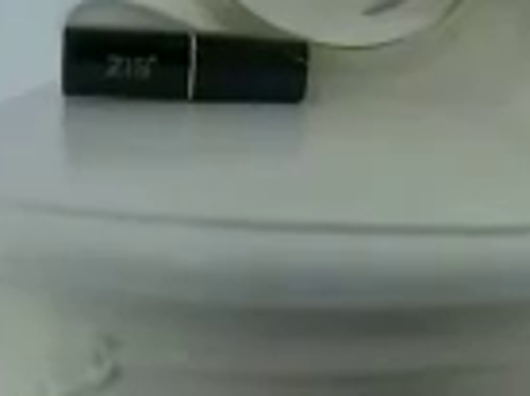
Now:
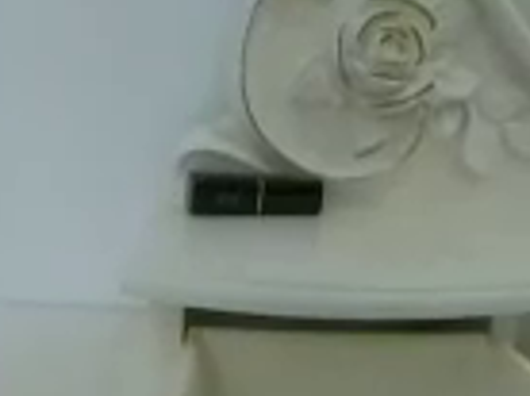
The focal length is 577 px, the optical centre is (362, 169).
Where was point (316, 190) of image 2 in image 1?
[297, 62]
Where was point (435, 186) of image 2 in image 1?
[496, 63]
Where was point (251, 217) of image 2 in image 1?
[176, 103]
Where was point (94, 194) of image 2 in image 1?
out of view
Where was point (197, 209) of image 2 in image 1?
[79, 87]
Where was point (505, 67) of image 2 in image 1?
out of view
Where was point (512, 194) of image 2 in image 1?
out of view
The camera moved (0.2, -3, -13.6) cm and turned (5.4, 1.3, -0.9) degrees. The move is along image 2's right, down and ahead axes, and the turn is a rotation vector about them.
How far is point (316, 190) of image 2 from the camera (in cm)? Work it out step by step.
Match in image 1: (297, 62)
Lens distortion: small
With the camera's turn undone = (297, 62) rotated by (-5.4, -1.3, 0.9) degrees = (286, 116)
Parallax in y = 116 - 190 = -74 px
Pixels from centre = 116 - 169 = -53 px
Depth = (focal length · move down - pixels from centre · move ahead) / parallax = (577 · (-3) - (-53) · (-13.6)) / (-74) = (-1731 - 720.8) / (-74) = -2451.8 / (-74) = 33.1 cm
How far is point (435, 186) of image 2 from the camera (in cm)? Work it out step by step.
Match in image 1: (496, 63)
Lens distortion: small
With the camera's turn undone = (496, 63) rotated by (-5.4, -1.3, 0.9) degrees = (482, 121)
Parallax in y = 121 - 186 = -65 px
Pixels from centre = 121 - 169 = -48 px
Depth = (focal length · move down - pixels from centre · move ahead) / parallax = (577 · (-3) - (-48) · (-13.6)) / (-65) = (-1731 - 652.8) / (-65) = -2383.8 / (-65) = 36.7 cm
